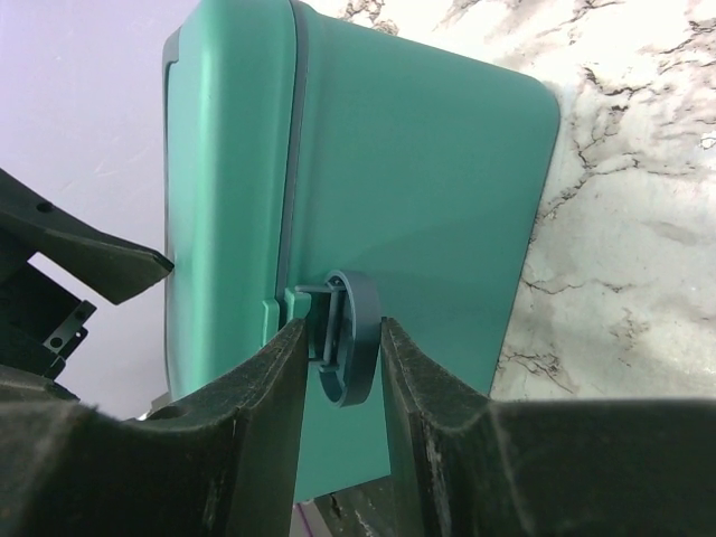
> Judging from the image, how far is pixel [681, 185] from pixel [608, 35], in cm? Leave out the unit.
7.1
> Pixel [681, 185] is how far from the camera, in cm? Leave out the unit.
15.5
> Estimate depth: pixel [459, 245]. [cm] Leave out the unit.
19.0
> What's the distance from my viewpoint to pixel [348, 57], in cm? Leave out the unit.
14.1
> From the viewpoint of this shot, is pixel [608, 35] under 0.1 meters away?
No
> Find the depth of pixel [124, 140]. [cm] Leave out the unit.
60.8
